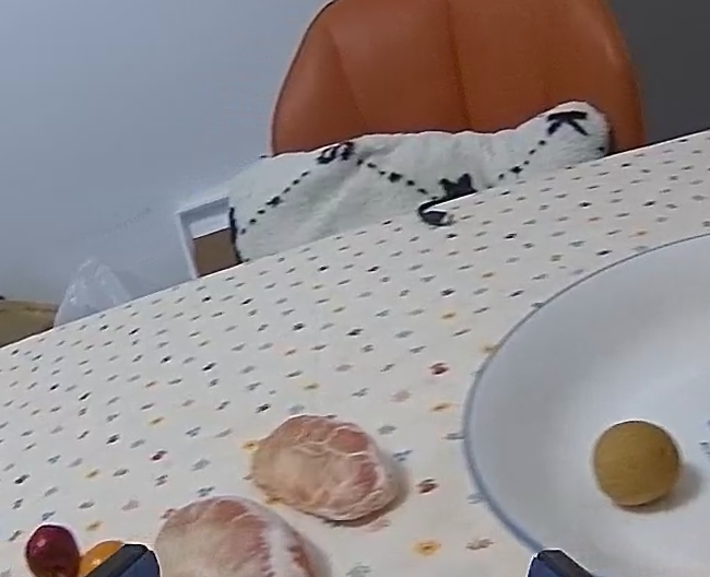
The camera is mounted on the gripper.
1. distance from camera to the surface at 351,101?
Approx. 104.6 cm.
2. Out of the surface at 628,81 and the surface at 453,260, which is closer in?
The surface at 453,260.
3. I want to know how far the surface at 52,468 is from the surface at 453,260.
Approx. 26.1 cm.
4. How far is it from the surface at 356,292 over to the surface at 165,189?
Approx. 145.8 cm.
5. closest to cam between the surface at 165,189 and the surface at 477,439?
The surface at 477,439.
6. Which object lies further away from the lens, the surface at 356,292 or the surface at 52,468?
The surface at 356,292.
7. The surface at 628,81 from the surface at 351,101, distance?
Approx. 36.5 cm.
